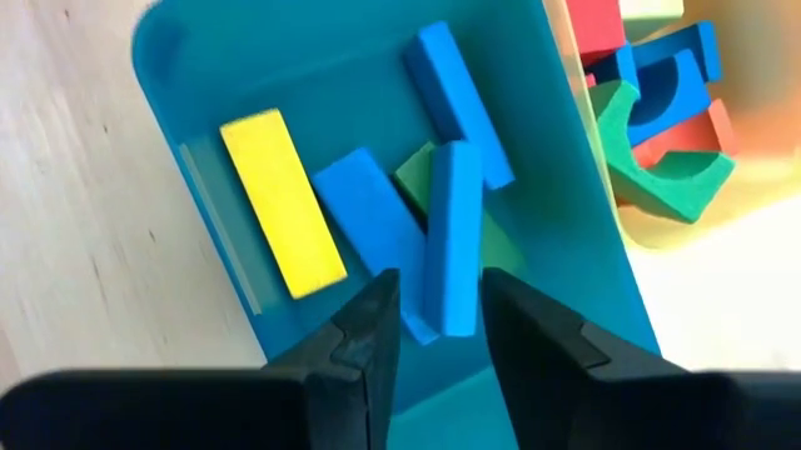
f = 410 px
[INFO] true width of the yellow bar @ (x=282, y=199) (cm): 2.4
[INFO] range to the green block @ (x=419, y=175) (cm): 17.6
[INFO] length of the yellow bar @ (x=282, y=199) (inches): 2.9
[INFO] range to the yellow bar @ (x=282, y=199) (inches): 6.4
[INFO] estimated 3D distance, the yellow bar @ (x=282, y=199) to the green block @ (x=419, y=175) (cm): 5.8
